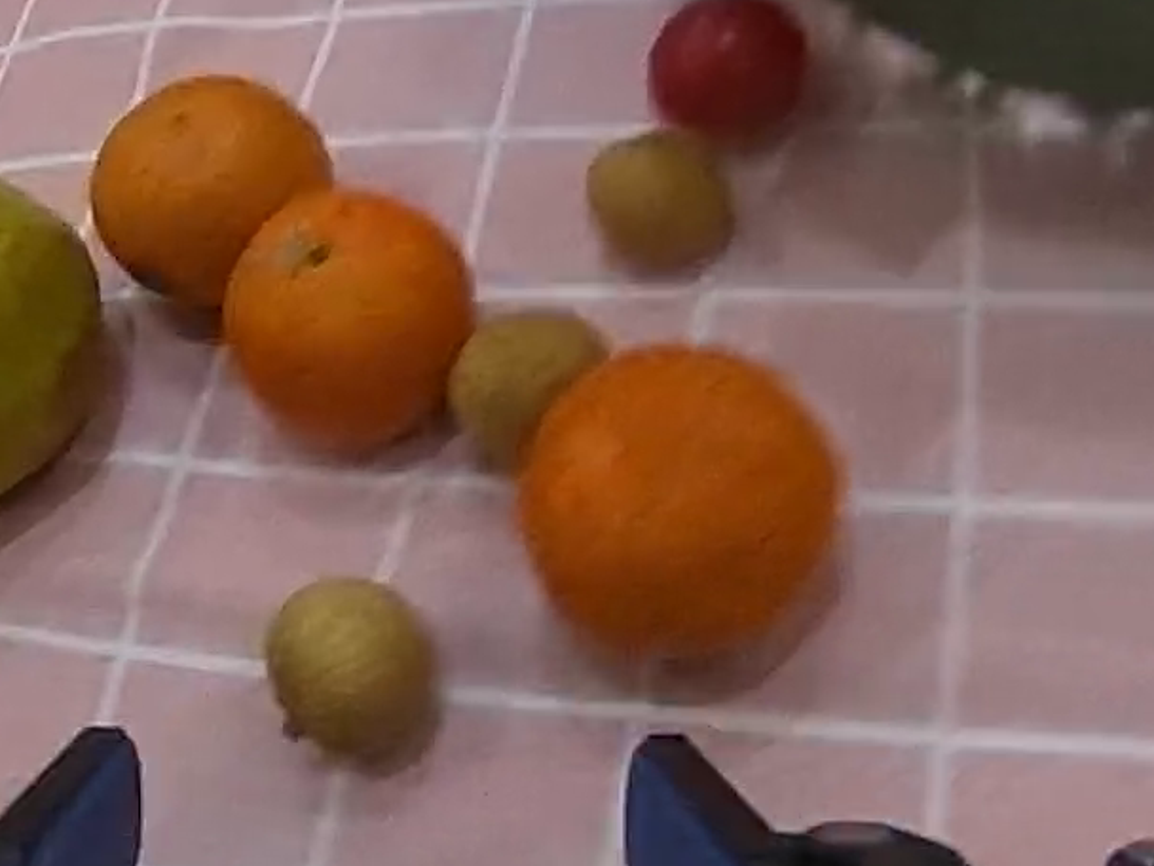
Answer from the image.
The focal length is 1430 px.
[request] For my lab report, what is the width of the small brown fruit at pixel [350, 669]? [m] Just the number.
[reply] 0.027
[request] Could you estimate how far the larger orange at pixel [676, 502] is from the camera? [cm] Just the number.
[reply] 18.8
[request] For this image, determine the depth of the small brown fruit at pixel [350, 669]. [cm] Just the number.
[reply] 21.2
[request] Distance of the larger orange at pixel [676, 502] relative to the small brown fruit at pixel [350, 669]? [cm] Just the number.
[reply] 5.7
